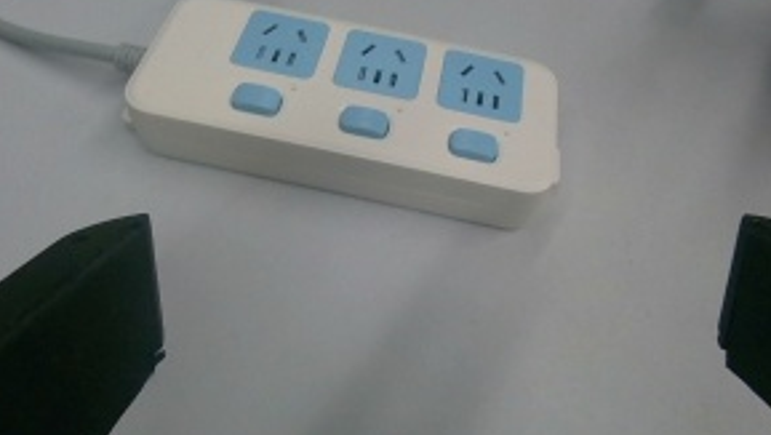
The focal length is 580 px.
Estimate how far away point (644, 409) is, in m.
0.201
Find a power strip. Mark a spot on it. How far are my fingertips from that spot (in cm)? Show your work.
Where the fingertips would meet: pixel (436, 233), depth ≈ 11.4 cm
Power strip: pixel (393, 118), depth ≈ 22.4 cm
Ahead = object depth − fingertip depth = 22.4 − 11.4 = 11.0 cm
Right of the fingertips ≈ -0.7 cm
Down from the fingertips ≈ -3.7 cm
Straight-line distance = √(ahead² + right² + down²) = √(11.0² + (-0.7)² + (-3.7)²) = 11.6 cm
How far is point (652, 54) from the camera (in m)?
0.304
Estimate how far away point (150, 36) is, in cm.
27.8
